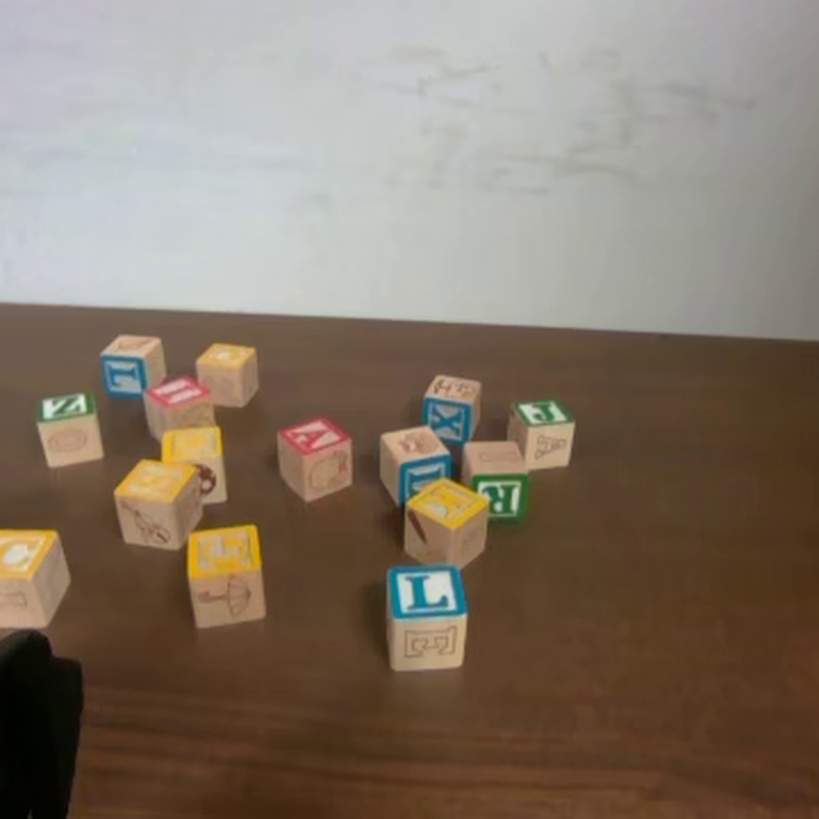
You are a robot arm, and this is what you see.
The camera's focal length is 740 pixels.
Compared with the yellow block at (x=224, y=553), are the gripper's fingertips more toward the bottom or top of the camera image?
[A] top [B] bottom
B

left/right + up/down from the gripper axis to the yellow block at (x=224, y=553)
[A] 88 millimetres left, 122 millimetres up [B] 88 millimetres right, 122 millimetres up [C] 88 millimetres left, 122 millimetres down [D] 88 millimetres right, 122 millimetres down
C

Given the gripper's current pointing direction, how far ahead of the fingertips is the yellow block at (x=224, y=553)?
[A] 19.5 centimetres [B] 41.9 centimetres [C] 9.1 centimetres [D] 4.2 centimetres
A

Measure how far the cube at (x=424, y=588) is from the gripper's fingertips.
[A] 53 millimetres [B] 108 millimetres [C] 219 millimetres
C

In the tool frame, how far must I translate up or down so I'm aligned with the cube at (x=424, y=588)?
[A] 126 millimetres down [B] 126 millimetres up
A

